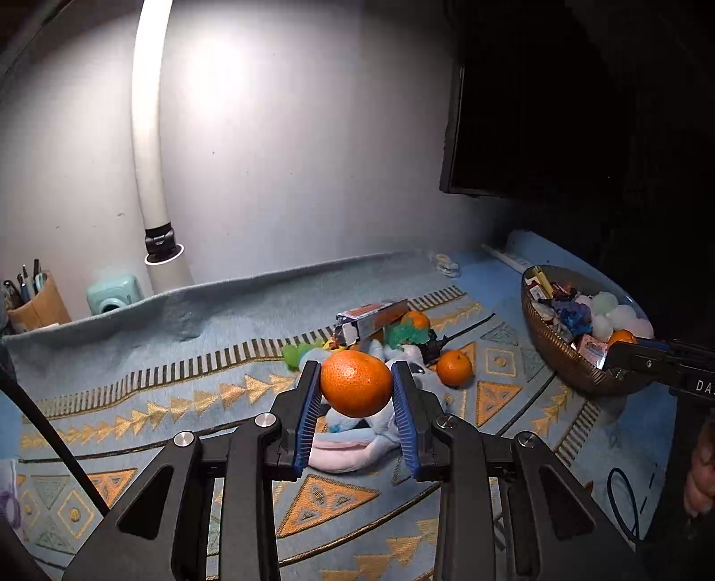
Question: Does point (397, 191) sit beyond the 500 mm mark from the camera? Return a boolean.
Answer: False

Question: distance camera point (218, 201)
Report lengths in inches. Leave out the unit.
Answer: 11.5

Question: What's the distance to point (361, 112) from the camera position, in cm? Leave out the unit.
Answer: 31.4

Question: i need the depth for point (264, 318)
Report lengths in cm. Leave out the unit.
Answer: 31.9

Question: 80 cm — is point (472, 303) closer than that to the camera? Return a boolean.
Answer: True

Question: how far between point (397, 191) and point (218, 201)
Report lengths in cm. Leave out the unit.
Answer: 26.8

